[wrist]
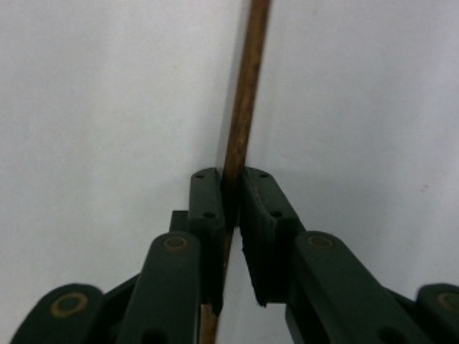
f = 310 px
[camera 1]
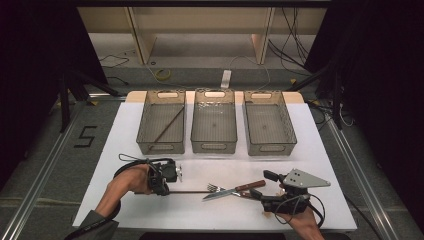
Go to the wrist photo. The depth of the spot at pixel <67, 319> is 4.9 centimeters.
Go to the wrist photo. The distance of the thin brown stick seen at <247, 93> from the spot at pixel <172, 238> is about 5.4 centimeters.
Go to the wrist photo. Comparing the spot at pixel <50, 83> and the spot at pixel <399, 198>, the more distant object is the spot at pixel <399, 198>.
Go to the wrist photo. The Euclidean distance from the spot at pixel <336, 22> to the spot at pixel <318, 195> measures 5.7 centimeters.
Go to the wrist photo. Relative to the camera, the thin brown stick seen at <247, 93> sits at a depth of 10.0 centimeters.
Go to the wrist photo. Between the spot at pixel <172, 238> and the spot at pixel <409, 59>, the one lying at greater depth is the spot at pixel <409, 59>.
